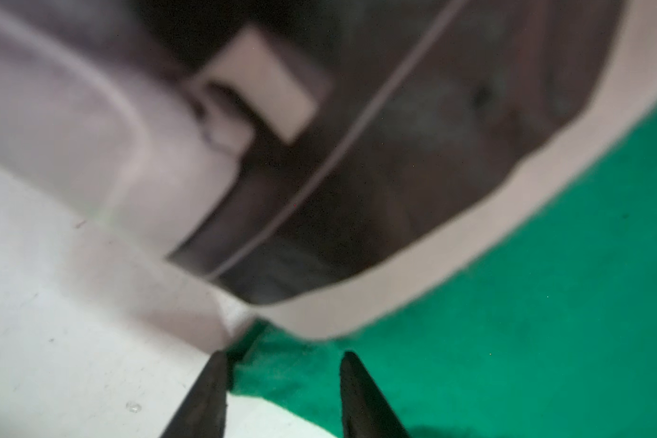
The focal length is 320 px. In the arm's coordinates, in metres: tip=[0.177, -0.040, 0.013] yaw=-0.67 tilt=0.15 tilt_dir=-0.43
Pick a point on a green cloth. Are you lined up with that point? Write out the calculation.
Green cloth: at (559, 367)
Where the gripper would land: (276, 353)
Gap right in the picture ≈ 0.110 m
Gap up in the picture ≈ -0.023 m
Picture right, in the arm's axes = (cos(yaw), sin(yaw)) = (cos(-0.67), sin(-0.67)) = (0.784, -0.621)
Picture up, in the arm's axes = (-sin(yaw), cos(yaw)) = (0.621, 0.784)
Move = gap right × picture right + gap up × picture up = 0.110 × (0.784, -0.621) + (-0.023) × (0.621, 0.784) = (0.072, -0.086) m
New position = tip + move = (0.177, -0.040) + (0.072, -0.086) = (0.249, -0.126) m
Length of the move = √(0.072² + (-0.086)²) = 0.112 m
Lined up (within 0.02 m)? 0.112 ≥ 0.02, so no
